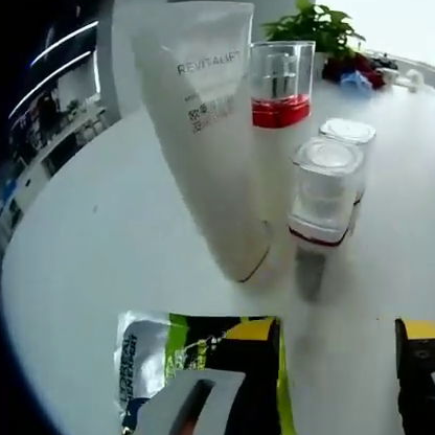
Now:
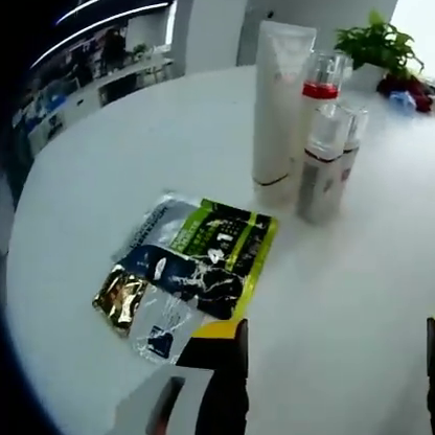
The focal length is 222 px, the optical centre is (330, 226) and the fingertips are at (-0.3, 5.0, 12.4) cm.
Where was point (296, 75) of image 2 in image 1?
[233, 100]
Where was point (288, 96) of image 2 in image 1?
[227, 144]
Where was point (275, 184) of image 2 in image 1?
[256, 272]
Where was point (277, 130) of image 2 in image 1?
[226, 205]
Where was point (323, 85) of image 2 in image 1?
[283, 100]
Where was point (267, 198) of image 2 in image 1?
[251, 289]
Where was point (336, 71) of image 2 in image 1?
[299, 70]
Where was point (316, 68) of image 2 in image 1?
[264, 74]
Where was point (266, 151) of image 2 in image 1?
[222, 235]
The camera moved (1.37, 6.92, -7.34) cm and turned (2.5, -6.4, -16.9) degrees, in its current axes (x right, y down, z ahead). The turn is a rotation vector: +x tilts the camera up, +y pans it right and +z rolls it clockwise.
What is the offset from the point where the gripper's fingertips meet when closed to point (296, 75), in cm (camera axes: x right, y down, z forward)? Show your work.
In image 1: (233, 100)
Lens distortion: too large to triangulate
Depth by eye ≈ 15.6 cm
Right of the camera ≈ -2.9 cm
Down from the camera ≈ -12.8 cm
Offset = (right, down, depth) - fingertips = (-2.9, -12.8, 15.6) - (-0.3, 5.0, 12.4) = (-2.6, -17.8, 3.2) cm
Would the fingertips close on that exact spot? no
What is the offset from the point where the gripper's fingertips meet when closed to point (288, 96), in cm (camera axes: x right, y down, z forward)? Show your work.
In image 1: (227, 144)
Lens distortion: too large to triangulate
Depth by eye ≈ 16.4 cm
Right of the camera ≈ -3.7 cm
Down from the camera ≈ -11.1 cm
Offset = (right, down, depth) - fingertips = (-3.7, -11.1, 16.4) - (-0.3, 5.0, 12.4) = (-3.4, -16.1, 4.0) cm
Would the fingertips close on that exact spot? no
